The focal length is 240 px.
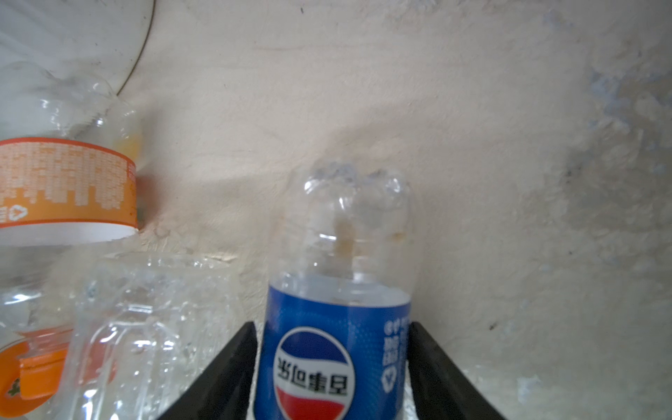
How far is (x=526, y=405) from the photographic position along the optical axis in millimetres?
106

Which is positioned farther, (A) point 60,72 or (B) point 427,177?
(A) point 60,72

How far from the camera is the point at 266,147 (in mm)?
151

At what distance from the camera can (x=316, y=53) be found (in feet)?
0.509

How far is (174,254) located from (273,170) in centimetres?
8.2

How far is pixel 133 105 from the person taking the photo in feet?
0.588

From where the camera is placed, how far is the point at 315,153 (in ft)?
0.473

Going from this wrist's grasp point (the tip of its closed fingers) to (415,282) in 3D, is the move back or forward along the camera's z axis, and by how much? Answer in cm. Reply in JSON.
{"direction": "forward", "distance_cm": 2.8}

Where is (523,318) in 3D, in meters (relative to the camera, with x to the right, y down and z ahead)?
(0.090, 0.049, 0.111)

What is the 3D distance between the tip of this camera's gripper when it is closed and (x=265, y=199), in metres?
0.085

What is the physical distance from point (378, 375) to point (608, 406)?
112 millimetres

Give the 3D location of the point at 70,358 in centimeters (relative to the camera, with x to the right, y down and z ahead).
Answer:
(-12.4, 6.7, 11.2)

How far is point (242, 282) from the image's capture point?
5.55 inches

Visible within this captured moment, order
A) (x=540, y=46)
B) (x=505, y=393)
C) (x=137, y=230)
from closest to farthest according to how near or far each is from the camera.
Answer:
(x=505, y=393)
(x=540, y=46)
(x=137, y=230)

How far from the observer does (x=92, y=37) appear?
158mm

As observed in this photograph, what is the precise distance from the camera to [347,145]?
141 millimetres

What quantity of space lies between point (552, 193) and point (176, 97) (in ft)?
0.785

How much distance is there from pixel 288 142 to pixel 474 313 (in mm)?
134

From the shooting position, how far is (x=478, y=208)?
0.122 metres

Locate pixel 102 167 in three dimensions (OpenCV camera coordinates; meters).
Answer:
(-0.125, -0.020, 0.128)

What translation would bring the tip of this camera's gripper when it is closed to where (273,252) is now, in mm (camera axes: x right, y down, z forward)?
(-34, -25, 45)

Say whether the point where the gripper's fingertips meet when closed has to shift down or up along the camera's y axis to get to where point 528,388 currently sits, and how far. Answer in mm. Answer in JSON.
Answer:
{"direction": "down", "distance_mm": 26}

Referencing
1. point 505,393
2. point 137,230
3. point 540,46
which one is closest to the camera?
point 505,393

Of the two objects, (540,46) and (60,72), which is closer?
(540,46)

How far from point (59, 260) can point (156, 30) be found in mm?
178

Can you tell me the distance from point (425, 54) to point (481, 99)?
41mm
